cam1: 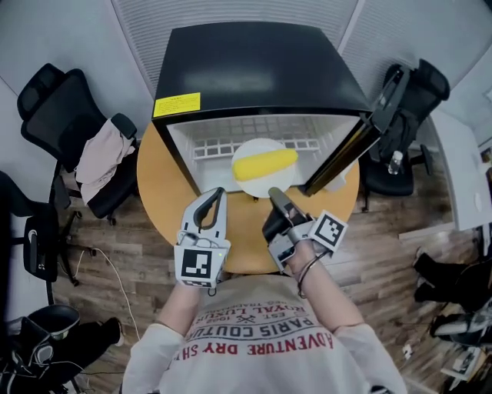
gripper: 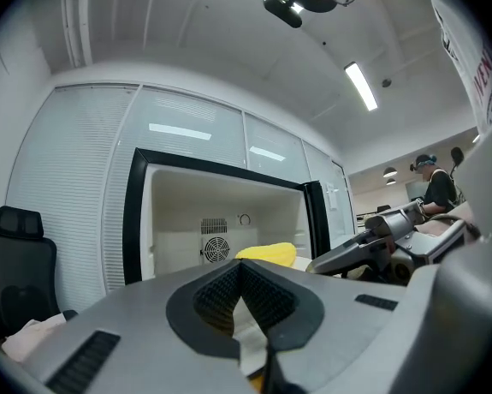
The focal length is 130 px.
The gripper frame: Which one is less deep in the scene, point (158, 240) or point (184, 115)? point (158, 240)
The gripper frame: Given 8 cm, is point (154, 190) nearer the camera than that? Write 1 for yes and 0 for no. 0
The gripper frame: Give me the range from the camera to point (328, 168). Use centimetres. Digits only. 222.0
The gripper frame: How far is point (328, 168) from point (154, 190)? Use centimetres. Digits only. 272.0
